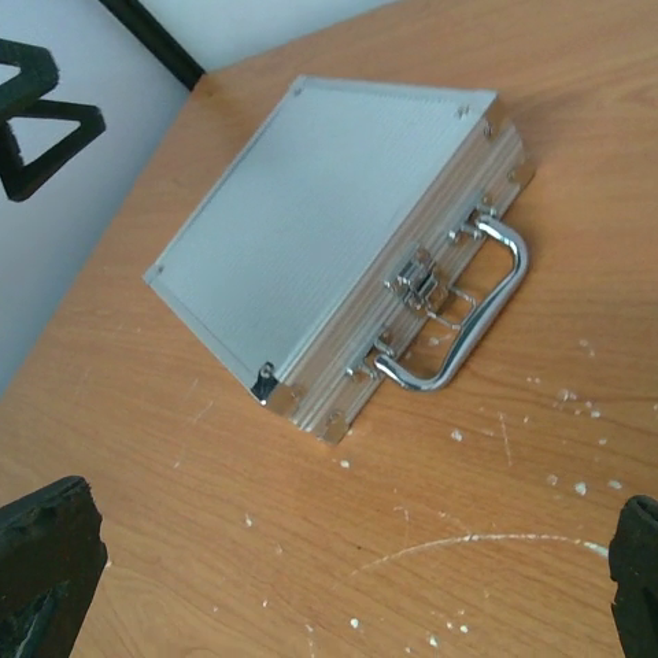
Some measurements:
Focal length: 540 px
Gripper's trailing side when heading for the scratch seen at (446, 542), camera view: right or left?
left
Of the left or right border of the picture, which does the scratch seen at (446, 542) sit away from?
left
If this picture were rotated 90 degrees counterclockwise, which of the metal handle seen at (480, 318) or the scratch seen at (446, 542) would be further left?
the metal handle
